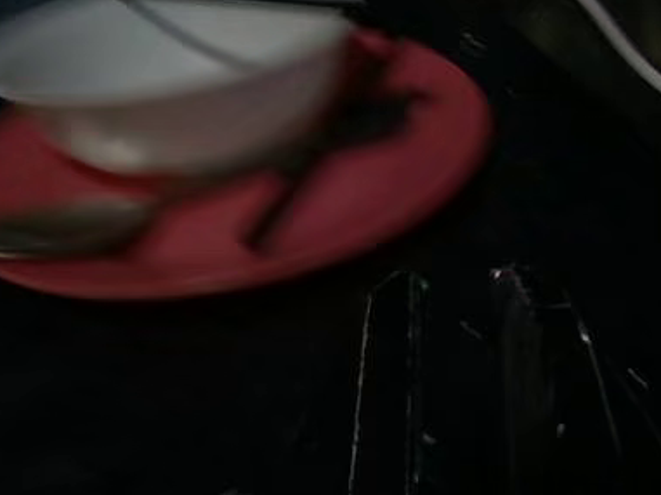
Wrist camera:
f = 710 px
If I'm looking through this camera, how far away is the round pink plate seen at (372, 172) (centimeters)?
29.0 cm

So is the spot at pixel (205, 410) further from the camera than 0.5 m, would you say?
No

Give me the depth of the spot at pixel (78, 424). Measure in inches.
8.1 in

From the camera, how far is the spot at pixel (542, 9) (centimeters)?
57.0 cm

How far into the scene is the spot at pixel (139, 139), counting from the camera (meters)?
0.280 m

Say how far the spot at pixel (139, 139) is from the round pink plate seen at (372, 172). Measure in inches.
3.6 in

